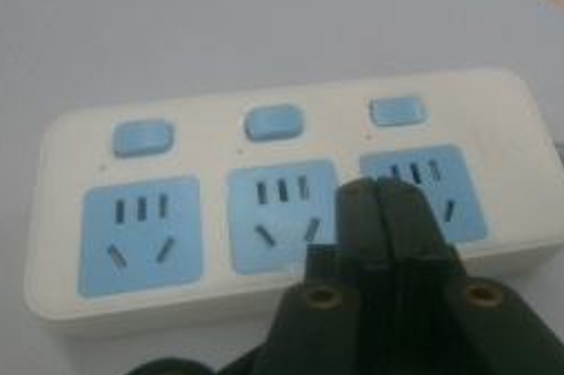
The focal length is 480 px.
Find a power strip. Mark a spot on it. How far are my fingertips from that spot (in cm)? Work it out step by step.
Where the fingertips would meet: at (370, 214), depth ≈ 11.2 cm
Power strip: at (187, 185), depth ≈ 14.9 cm
Forward = object depth - fingertip depth = 14.9 - 11.2 = 3.7 cm
Right of the fingertips ≈ -5.3 cm
Down from the fingertips ≈ -0.7 cm
Distance = sqrt(forward^2 + right^2 + down^2) = sqrt(3.7^2 + (-5.3)^2 + (-0.7)^2) = 6.5 cm
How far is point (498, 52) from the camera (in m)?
0.227
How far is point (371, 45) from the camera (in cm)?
22.4
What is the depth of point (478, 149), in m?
0.162
